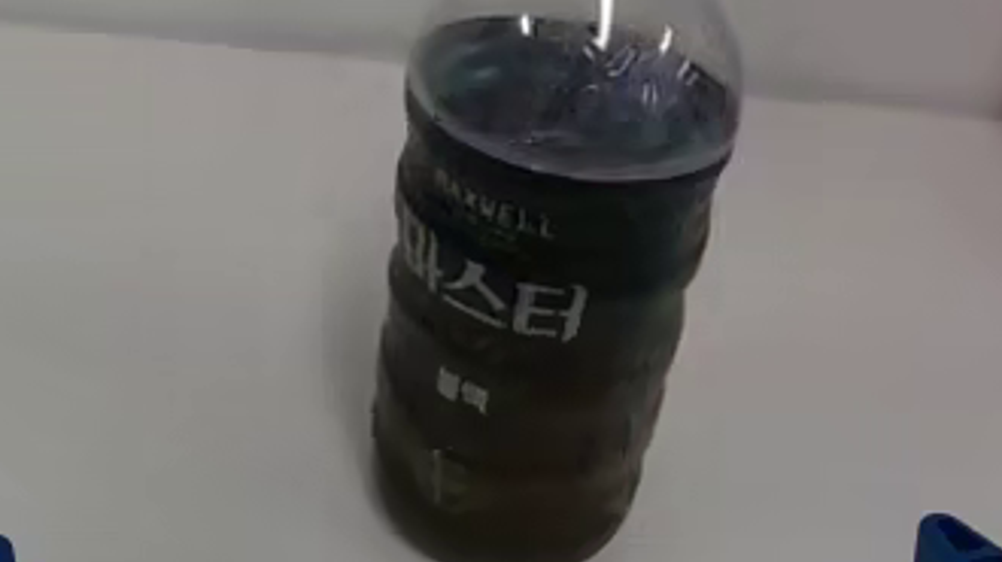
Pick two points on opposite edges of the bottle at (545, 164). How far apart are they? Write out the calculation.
Physical size ≈ 6.2 cm
Edge pixels: (406, 150), (714, 181)
Size in the image = √((714 - 406)² + (181 - 150)²) = 310 px
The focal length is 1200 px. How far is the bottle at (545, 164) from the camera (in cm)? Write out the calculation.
Depth = focal length · physical size / size in the image = 1200 · 6.2 / 310 = 24.0 cm
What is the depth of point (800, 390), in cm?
36.3
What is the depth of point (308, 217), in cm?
40.9
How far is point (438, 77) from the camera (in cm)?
23.1
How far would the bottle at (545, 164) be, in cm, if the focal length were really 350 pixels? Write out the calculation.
Depth = focal length · physical size / size in the image = 350 · 6.2 / 310 = 7.0 cm
